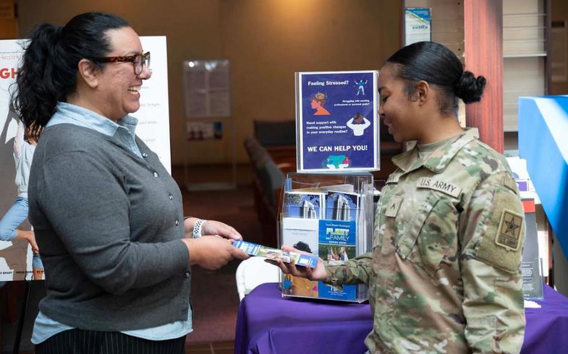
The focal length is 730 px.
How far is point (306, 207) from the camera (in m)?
2.32
